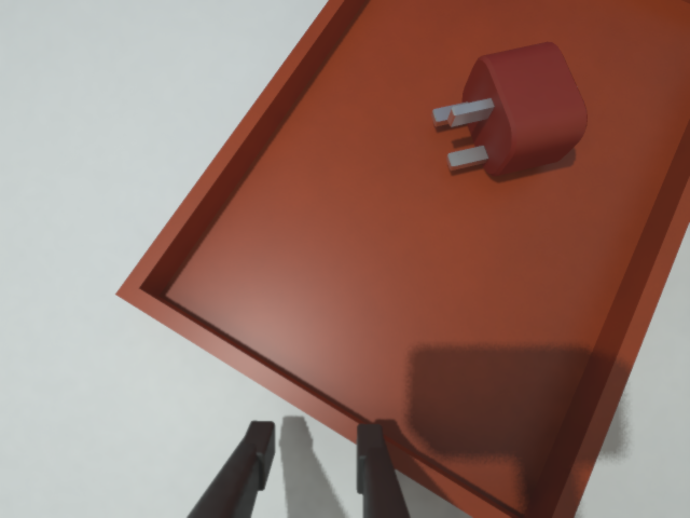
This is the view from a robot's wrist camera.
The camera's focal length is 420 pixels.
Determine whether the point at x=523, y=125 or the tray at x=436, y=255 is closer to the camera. The point at x=523, y=125, I think.
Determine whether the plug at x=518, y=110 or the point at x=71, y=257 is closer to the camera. The plug at x=518, y=110, I think.
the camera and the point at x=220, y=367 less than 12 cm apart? no
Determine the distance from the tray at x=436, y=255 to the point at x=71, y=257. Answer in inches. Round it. 6 in or so.
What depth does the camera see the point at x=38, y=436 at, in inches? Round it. Around 6 in.
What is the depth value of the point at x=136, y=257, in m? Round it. It's about 0.18 m away.
